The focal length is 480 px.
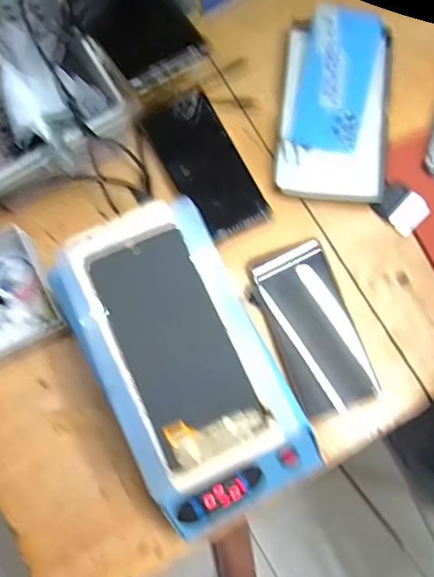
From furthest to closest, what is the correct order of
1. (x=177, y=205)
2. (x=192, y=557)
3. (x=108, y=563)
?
(x=192, y=557), (x=108, y=563), (x=177, y=205)

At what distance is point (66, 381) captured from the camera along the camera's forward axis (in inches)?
17.47

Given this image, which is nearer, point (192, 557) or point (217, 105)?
point (217, 105)

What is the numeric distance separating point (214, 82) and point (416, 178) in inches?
9.10

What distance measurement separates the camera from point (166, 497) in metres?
0.364

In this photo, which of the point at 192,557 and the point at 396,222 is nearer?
the point at 396,222

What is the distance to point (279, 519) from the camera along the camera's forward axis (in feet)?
3.684

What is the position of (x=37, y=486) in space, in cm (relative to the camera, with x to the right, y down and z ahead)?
(-16.3, 18.0, 42.6)

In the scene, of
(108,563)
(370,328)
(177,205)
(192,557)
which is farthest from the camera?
(192,557)

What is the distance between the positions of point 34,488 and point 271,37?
50.9cm

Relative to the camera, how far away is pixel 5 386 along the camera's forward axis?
440mm

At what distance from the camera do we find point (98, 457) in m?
0.434

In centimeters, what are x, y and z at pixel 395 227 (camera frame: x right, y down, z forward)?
(17.9, -6.1, 48.7)

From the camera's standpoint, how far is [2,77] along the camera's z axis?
0.407m

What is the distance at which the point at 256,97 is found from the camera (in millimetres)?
514

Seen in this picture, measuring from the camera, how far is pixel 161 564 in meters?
0.414

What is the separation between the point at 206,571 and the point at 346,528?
1.106ft

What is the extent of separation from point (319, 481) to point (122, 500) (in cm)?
81.8

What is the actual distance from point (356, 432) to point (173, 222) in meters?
0.264

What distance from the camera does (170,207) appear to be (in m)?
0.350

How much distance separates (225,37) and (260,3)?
2.03 inches

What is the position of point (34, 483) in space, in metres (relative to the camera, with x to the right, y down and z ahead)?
(-0.167, 0.178, 0.426)

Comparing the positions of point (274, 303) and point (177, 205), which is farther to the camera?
point (274, 303)
